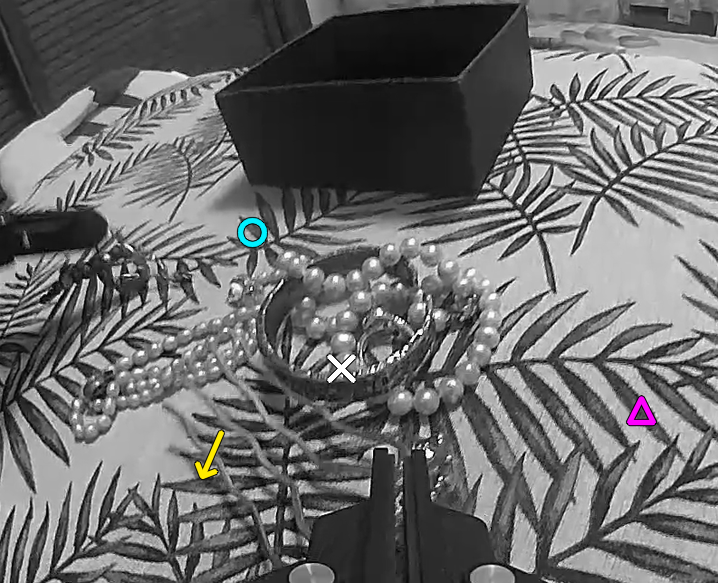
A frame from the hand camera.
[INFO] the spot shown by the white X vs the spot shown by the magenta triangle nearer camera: spot shown by the magenta triangle
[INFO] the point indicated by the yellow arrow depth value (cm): 16.4
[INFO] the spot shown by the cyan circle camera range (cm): 26.1
